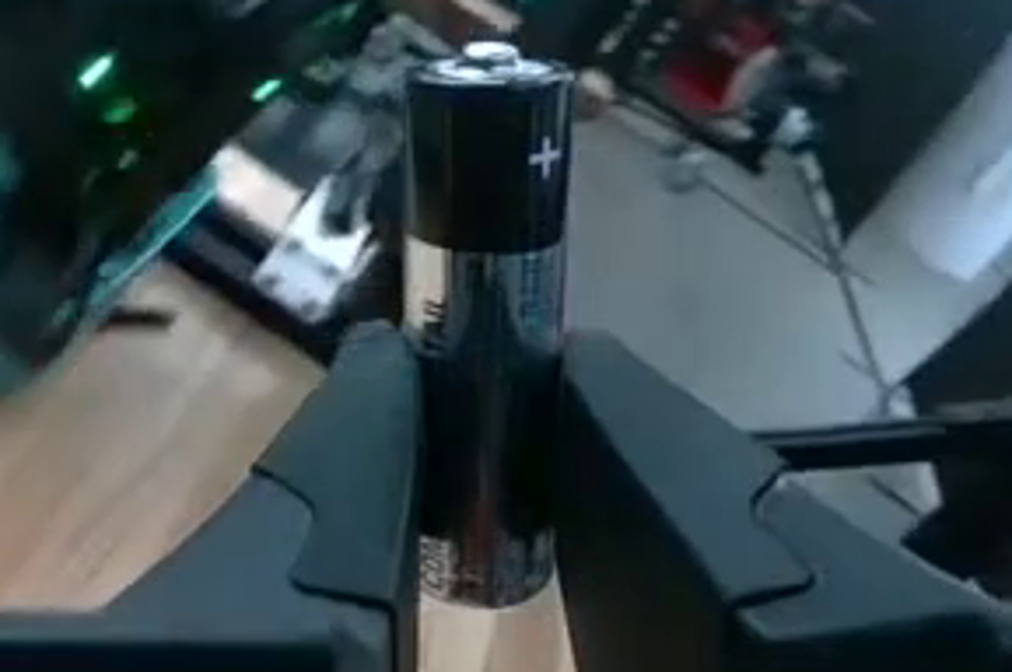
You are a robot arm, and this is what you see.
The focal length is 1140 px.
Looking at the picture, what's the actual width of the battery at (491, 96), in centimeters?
1.3 cm.

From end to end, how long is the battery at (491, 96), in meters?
0.049 m.

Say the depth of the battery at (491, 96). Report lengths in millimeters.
93 mm.

